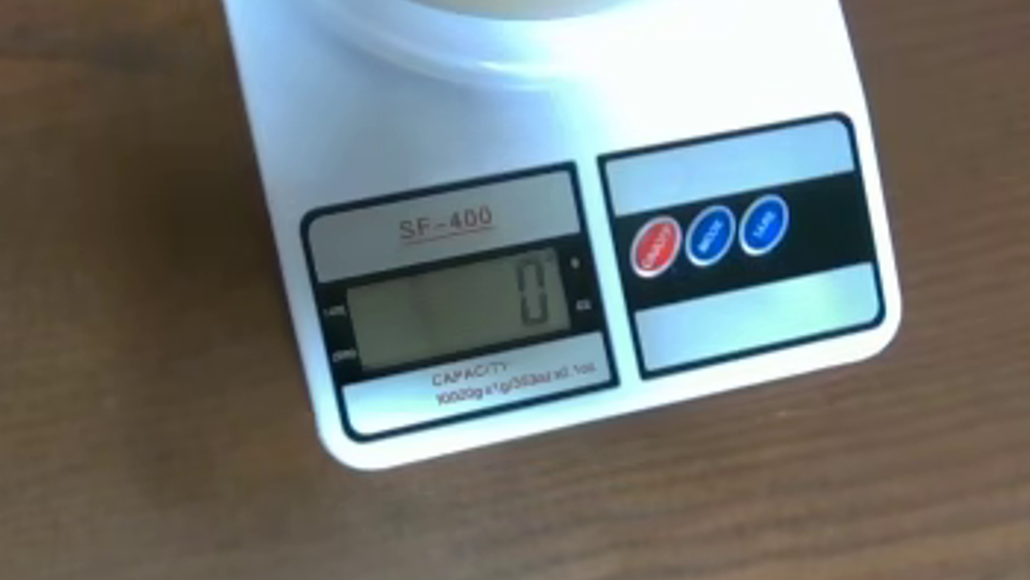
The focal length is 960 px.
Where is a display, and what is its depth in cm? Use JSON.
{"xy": [466, 307], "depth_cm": 22.6}
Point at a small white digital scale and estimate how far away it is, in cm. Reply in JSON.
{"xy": [578, 207], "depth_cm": 23.0}
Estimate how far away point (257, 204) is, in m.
0.241
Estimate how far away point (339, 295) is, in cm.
22.2
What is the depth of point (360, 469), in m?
0.239
